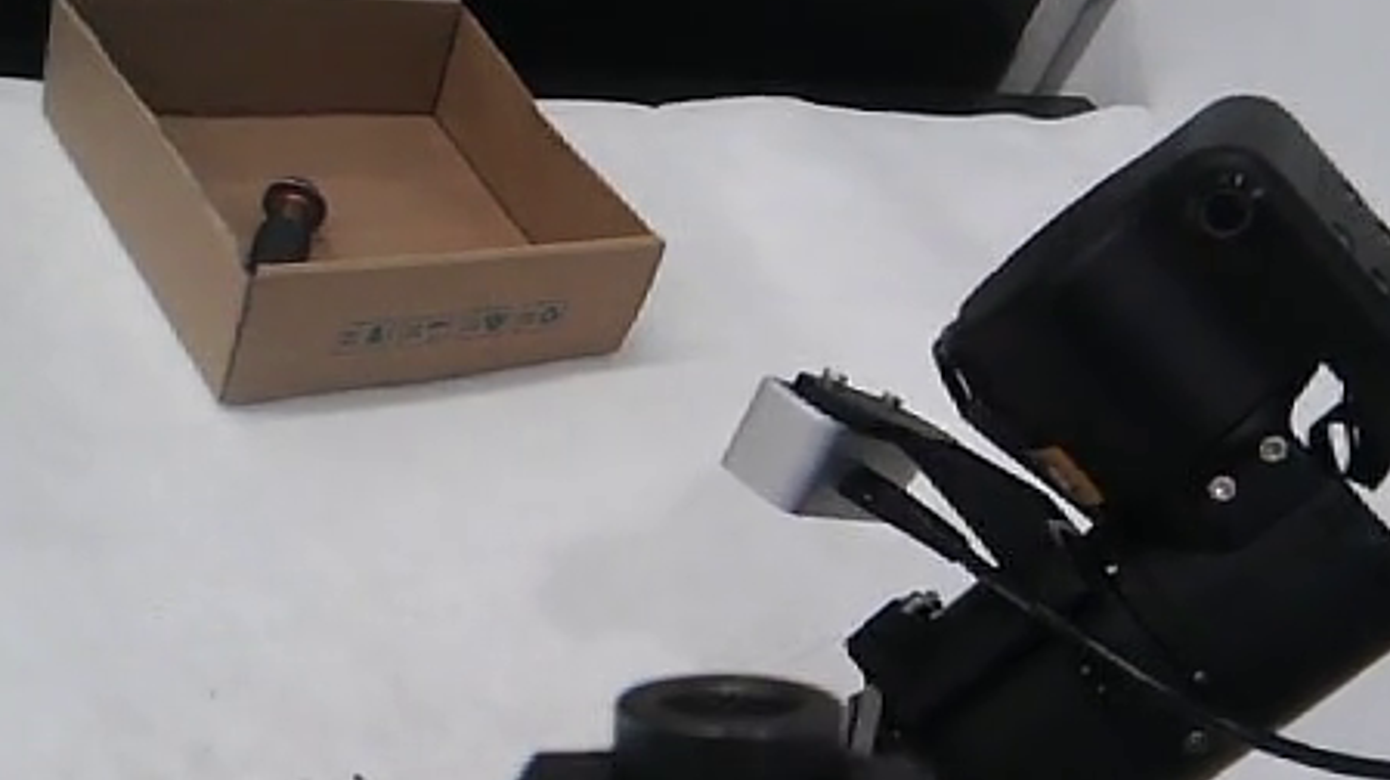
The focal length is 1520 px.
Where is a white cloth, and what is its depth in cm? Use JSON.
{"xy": [85, 636], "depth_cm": 36.9}
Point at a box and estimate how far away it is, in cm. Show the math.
Pixel: (456, 255)
Endpoints: (94, 191), (614, 191)
Size in the image = 614 - 94 = 520 px
Real size ≈ 16.6 cm
Depth = focal length · real size / size in the image = 1520 · 16.6 / 520 = 48.5 cm
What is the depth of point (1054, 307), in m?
0.279
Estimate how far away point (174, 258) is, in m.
0.449
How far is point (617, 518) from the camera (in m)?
0.476
